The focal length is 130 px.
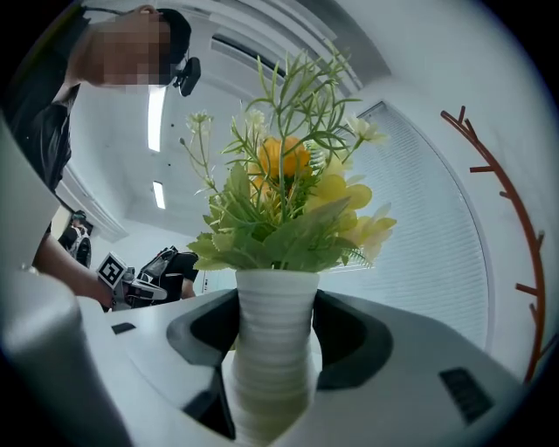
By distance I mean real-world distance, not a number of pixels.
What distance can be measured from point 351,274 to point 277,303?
2.277ft

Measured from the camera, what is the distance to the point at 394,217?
0.519m

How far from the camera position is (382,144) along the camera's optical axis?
2.057ft

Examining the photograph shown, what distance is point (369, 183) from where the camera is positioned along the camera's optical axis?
26.02 inches

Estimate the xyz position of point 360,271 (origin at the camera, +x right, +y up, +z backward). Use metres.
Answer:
(0.406, -0.248, -0.585)

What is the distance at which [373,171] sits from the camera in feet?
2.150

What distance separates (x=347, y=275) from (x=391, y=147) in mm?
784

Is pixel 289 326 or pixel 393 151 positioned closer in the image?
pixel 289 326

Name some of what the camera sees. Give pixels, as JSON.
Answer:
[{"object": "flowers", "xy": [287, 196]}, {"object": "vase", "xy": [271, 349]}]

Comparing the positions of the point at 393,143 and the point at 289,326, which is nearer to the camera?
the point at 289,326

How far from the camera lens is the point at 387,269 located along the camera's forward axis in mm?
486

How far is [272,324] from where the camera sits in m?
0.078

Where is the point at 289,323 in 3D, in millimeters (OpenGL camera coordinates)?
(7, -71, -79)

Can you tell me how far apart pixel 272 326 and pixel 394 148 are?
964 millimetres

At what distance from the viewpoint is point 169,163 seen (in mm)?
2192

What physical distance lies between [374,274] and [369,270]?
34 millimetres

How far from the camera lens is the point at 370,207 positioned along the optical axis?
62.9cm
